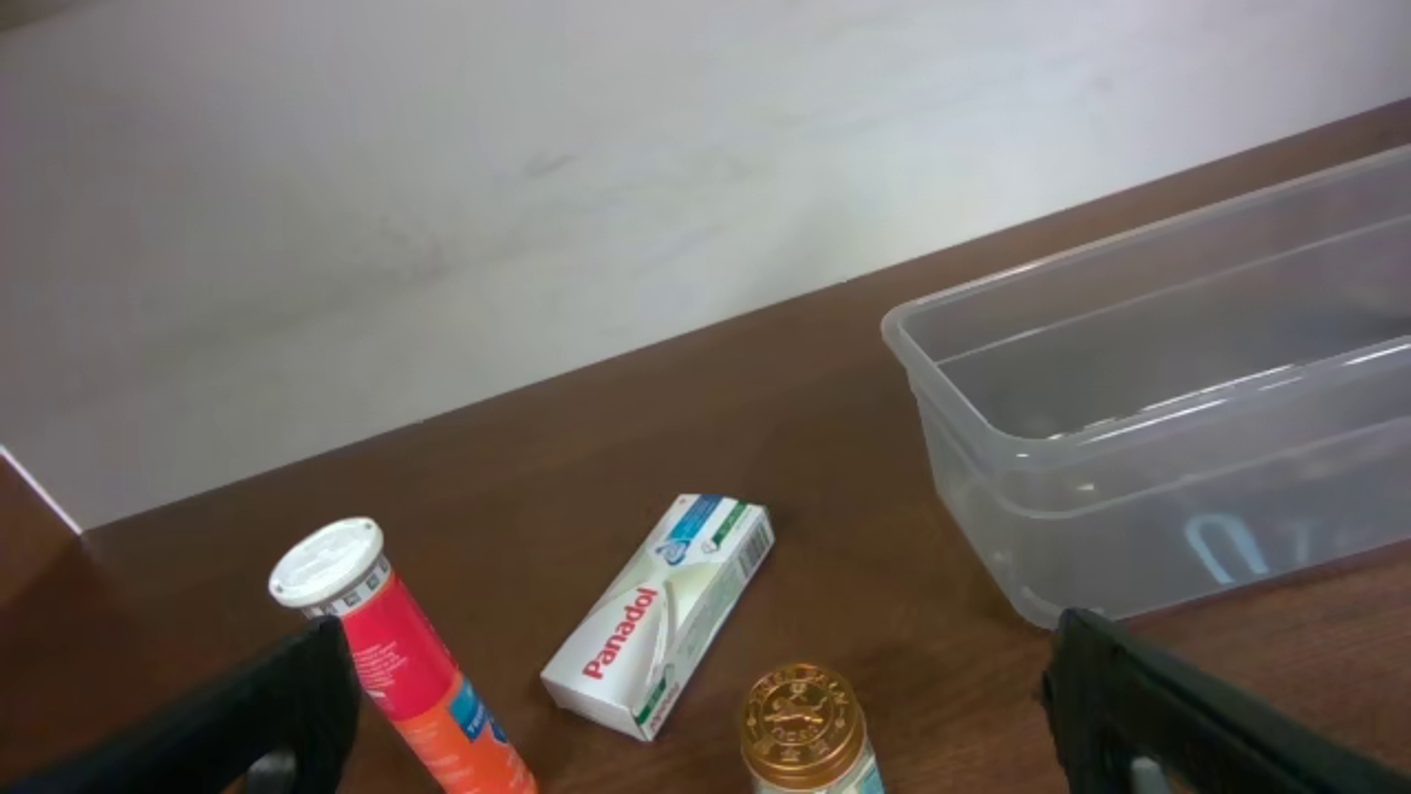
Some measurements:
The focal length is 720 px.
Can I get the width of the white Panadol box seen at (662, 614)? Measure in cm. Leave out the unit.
5.2
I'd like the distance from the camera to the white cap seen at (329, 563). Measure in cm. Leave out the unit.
20.1
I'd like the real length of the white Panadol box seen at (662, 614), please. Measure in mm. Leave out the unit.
119
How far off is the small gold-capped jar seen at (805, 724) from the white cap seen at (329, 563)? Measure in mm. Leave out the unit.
145
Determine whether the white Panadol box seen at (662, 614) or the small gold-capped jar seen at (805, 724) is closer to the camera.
small gold-capped jar
